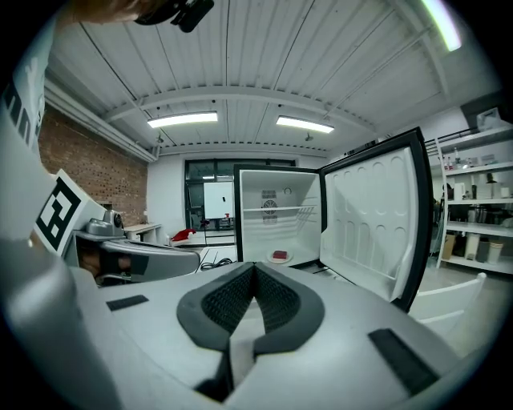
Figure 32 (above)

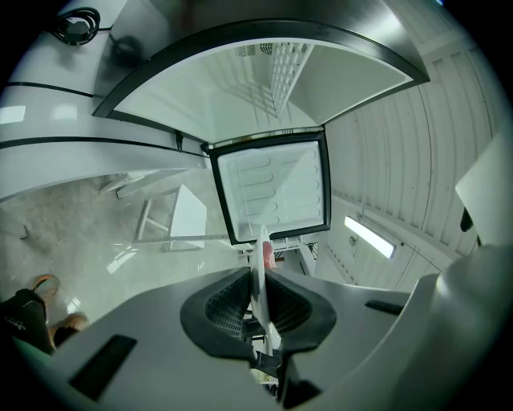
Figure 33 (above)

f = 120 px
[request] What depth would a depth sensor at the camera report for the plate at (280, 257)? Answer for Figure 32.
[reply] 55 cm
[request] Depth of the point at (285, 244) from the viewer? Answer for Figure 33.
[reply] 353 cm
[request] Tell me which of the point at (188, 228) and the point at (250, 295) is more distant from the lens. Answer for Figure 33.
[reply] the point at (188, 228)
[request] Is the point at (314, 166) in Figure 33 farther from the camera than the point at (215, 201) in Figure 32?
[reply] nope
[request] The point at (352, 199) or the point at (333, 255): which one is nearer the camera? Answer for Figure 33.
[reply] the point at (352, 199)
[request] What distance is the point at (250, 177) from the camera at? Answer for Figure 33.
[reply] 45 cm
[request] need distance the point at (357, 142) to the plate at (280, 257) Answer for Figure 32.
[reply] 438 cm
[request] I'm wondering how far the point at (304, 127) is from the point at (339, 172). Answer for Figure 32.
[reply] 215 cm
